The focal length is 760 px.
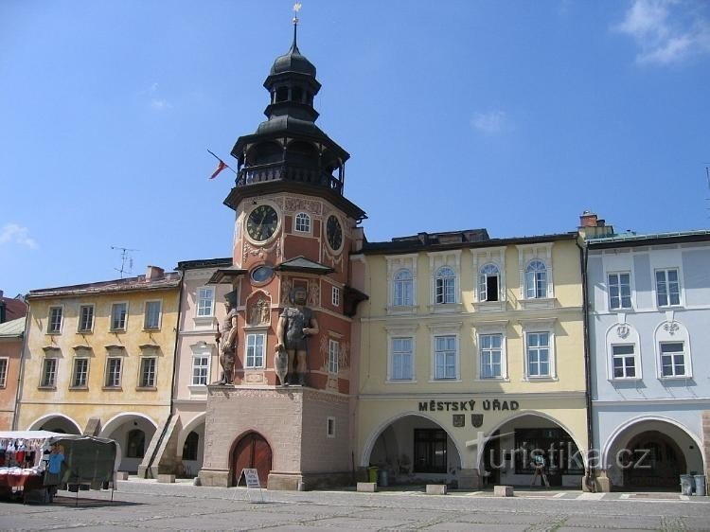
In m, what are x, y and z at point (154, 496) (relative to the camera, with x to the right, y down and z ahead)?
(-7.26, 8.35, 27.39)

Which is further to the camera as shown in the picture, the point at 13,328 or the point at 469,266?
the point at 13,328

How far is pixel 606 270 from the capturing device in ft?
108

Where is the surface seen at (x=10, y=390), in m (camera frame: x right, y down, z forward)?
(-19.29, 6.98, 42.38)

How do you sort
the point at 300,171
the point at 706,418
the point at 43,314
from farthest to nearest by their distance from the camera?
the point at 43,314 > the point at 300,171 > the point at 706,418

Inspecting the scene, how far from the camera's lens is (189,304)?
39375 mm

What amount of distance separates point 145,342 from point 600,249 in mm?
23317

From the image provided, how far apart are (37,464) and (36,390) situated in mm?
21233

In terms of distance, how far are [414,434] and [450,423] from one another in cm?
391

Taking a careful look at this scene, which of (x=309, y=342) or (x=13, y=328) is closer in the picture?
(x=309, y=342)

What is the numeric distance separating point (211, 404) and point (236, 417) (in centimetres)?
144

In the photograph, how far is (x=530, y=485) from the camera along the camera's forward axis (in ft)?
114

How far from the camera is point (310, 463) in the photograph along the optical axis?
32.0 meters

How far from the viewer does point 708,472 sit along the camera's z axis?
2864 cm

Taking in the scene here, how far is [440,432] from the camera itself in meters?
36.9

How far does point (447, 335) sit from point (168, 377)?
14.6 m

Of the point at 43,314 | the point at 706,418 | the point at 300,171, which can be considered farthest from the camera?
the point at 43,314

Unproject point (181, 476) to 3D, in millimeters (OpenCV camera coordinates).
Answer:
(-8634, 10469, 37562)

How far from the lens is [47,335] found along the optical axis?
4228 centimetres

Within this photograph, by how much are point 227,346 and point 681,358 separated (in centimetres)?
1915

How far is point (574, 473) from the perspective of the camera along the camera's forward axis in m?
34.8

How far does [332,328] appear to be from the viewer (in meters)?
34.6
